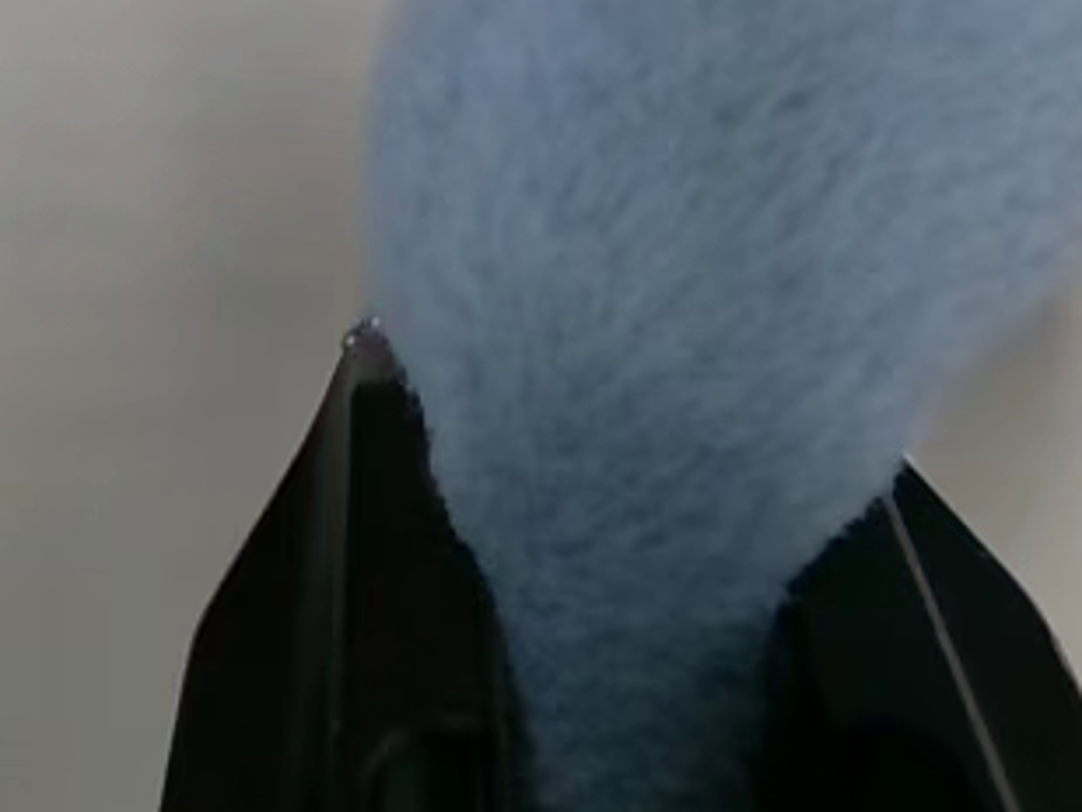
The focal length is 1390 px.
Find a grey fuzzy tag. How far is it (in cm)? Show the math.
Pixel: (761, 180)
Edge pixels: (390, 33), (965, 368)
Span in pixels = sqrt((965 - 390)^2 + (368 - 33)^2) = 665 px
Actual span: about 3.2 cm
Distance from the camera = focal length * actual span / span in pixels = 1390 * 3.2 / 665 = 6.7 cm
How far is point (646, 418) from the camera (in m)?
0.062
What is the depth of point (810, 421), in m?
0.062
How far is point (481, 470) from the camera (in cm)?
6.4
